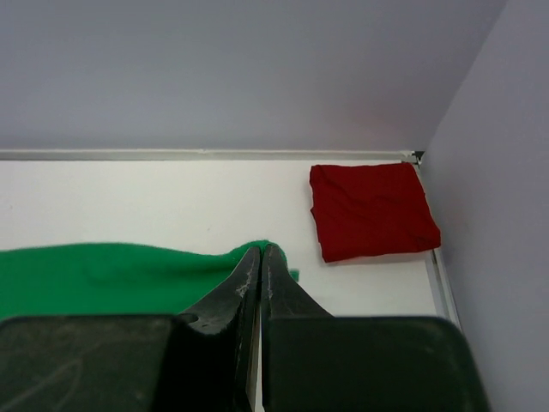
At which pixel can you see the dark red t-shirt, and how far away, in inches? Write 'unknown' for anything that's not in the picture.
(x=370, y=211), 26.6 inches
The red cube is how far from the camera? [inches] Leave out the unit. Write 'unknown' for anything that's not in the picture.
unknown
